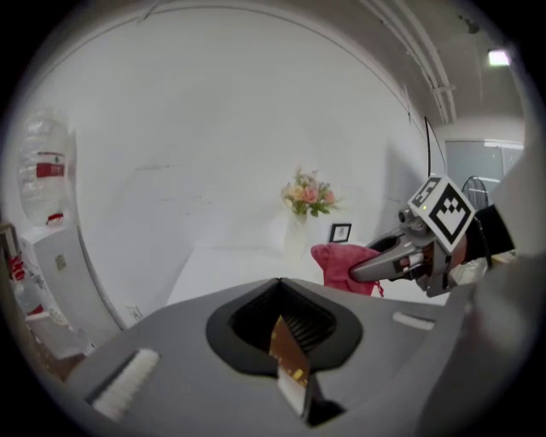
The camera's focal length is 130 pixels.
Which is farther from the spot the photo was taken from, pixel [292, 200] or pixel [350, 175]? pixel [350, 175]
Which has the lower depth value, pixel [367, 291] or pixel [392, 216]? pixel [367, 291]
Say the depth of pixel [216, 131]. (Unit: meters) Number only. 0.402
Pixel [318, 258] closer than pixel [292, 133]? Yep.
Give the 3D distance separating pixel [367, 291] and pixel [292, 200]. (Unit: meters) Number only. 0.257
